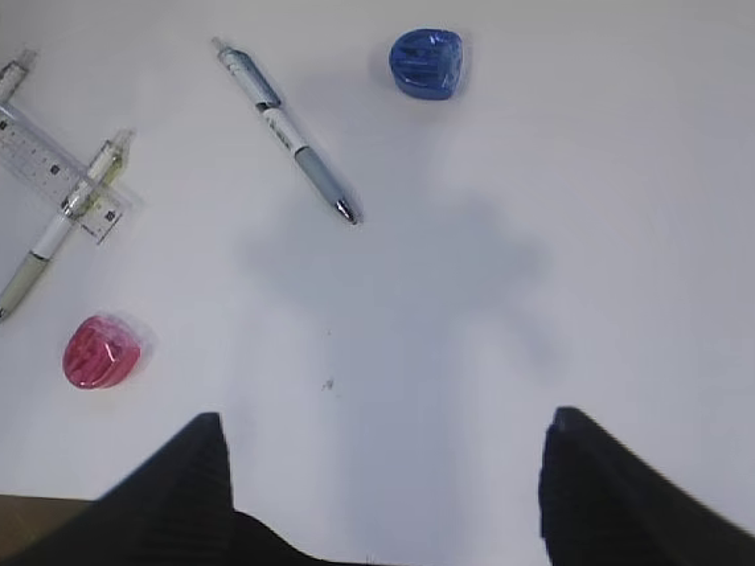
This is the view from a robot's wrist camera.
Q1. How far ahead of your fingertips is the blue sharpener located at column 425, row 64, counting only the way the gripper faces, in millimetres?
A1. The blue sharpener located at column 425, row 64: 295 mm.

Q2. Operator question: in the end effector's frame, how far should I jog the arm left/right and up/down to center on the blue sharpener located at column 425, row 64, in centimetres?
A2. Move 3.1 cm right and 3.8 cm up.

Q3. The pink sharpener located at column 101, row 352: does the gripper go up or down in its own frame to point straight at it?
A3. Go down.

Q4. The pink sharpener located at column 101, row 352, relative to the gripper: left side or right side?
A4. From what I can see, left.

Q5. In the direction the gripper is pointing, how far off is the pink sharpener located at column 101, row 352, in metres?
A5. Around 0.239 m to go.

